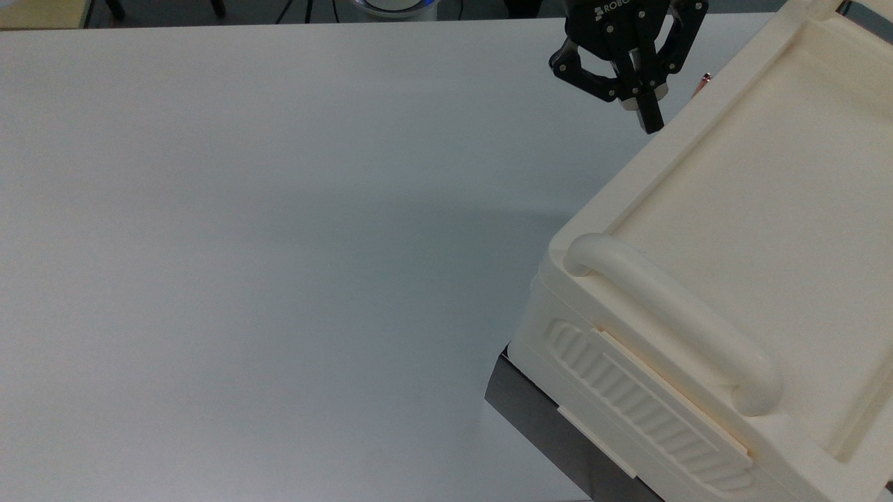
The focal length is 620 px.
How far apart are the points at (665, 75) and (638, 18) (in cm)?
5.9
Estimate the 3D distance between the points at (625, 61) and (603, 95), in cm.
3.2
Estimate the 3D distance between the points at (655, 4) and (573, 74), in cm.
7.8
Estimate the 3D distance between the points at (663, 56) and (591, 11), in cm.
7.8
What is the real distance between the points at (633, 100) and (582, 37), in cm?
7.1
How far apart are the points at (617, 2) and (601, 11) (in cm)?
1.4
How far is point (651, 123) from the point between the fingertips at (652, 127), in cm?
0.9
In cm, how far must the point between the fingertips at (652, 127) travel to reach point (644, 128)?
1.2
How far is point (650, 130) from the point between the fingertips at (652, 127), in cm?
1.2
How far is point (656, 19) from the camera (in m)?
0.480
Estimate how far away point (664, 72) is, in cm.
50.6
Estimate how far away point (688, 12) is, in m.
0.479
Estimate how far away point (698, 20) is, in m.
0.480
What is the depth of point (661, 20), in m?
0.481
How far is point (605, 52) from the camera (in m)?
0.493
